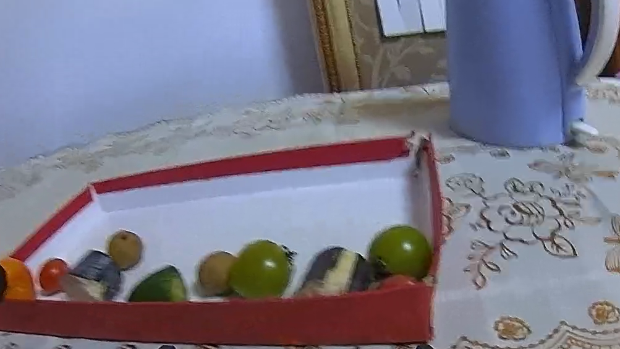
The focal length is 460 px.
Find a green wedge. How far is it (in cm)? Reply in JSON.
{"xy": [157, 287], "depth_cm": 25.0}
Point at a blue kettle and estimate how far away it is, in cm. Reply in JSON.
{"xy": [518, 28], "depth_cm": 33.6}
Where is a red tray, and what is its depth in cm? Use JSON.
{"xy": [209, 322], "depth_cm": 22.7}
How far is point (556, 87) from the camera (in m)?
0.351
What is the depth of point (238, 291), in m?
0.254
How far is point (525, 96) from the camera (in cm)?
36.2
